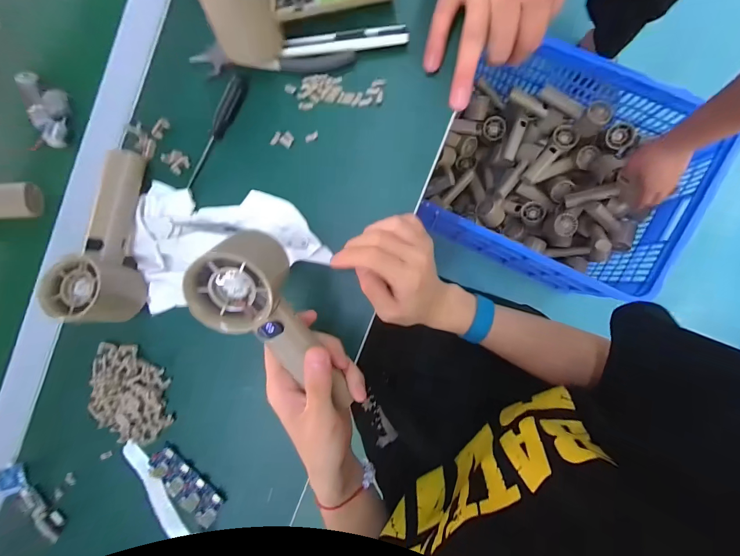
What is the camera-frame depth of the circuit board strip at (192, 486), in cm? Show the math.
Opposite edges: (153, 453), (216, 519)
True span parallel to the image plane ≈ 9.1 cm
Span in pixels = √((216 − 153)² + (519 − 453)²) = 91 px
Focal length ≈ 330 px
Distance = focal length × true span ÷ span in pixels = 330 × 9.1 ÷ 91 = 33.0 cm
